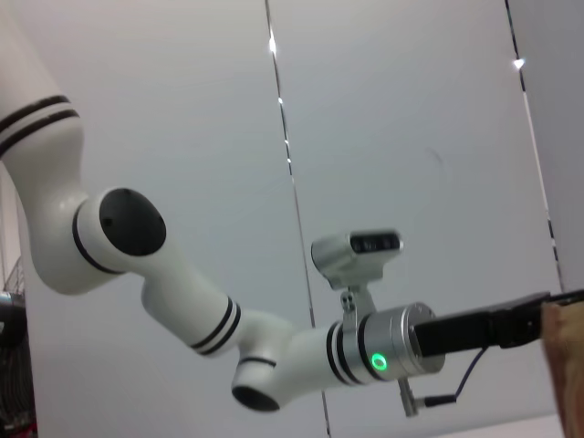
Operator: Range to the spot at pixel [316, 72]?
Robot: I'd say 87.8 cm.
Operator: In this picture, how far from the camera is the spot at pixel [191, 229]?
Robot: Its depth is about 83.5 cm.
Operator: Can you tell me which is farther away, the spot at pixel [417, 364] or the spot at pixel [317, 305]?
Robot: It's the spot at pixel [317, 305].
Operator: Please determine how far apart the spot at pixel [316, 72] and the spot at pixel [100, 365] are.
Robot: Roughly 54.7 cm in a straight line.
